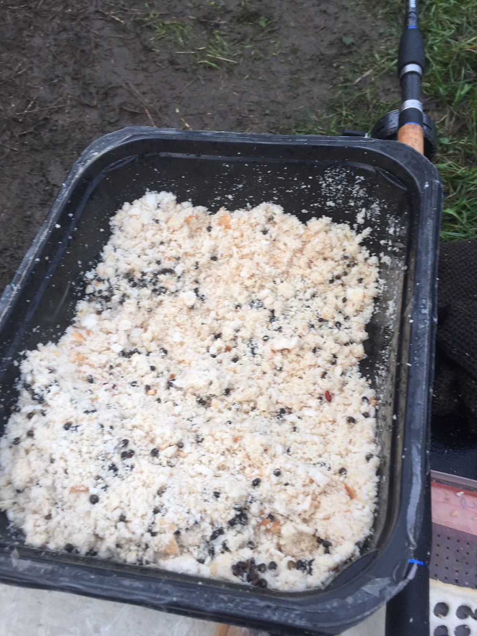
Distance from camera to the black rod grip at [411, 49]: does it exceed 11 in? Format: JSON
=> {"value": true}
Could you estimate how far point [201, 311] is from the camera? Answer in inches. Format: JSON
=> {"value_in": 24.1}
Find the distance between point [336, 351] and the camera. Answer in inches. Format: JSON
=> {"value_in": 22.8}
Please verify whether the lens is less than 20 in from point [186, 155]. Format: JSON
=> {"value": false}
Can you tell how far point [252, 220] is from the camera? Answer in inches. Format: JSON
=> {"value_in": 25.0}
